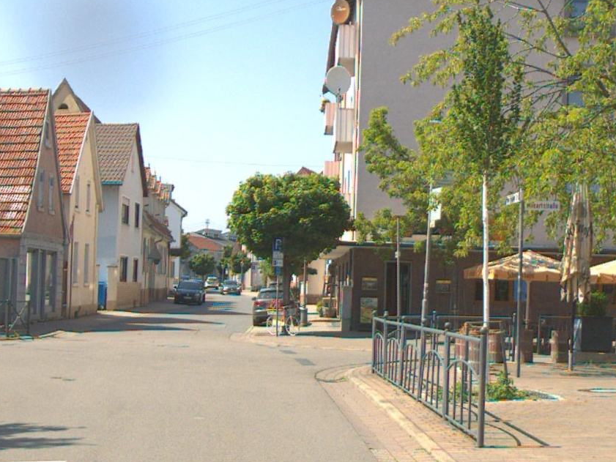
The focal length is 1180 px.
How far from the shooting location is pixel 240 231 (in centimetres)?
3914

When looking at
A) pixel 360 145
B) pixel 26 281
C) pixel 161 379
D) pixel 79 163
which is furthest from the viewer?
pixel 79 163

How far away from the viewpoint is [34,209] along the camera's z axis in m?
38.8

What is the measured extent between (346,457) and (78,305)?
37979 millimetres

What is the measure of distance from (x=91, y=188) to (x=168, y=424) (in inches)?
1482

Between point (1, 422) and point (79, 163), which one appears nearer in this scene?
point (1, 422)

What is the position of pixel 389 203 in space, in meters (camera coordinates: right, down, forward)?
(2.79, -0.87, 40.55)

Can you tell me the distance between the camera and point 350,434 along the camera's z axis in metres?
11.7

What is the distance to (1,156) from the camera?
129ft

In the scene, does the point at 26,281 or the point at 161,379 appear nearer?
the point at 161,379

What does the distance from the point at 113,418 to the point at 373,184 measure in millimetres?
27832

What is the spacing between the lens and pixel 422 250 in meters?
34.5

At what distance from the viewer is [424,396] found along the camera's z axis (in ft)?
47.8

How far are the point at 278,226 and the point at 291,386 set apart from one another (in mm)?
19537

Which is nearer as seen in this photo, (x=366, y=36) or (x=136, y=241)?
(x=366, y=36)

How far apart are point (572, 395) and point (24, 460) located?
7.69 m

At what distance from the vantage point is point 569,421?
12330 mm

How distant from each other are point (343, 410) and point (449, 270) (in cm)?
2669

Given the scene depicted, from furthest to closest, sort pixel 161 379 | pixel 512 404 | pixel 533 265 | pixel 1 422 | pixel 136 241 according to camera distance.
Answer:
pixel 136 241
pixel 533 265
pixel 161 379
pixel 512 404
pixel 1 422

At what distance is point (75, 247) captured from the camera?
153 ft

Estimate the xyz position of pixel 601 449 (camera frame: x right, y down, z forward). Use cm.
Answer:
(257, 182, 1029)

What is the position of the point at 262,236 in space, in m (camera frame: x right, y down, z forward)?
(-1.46, 0.17, 37.68)

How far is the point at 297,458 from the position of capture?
9.89m
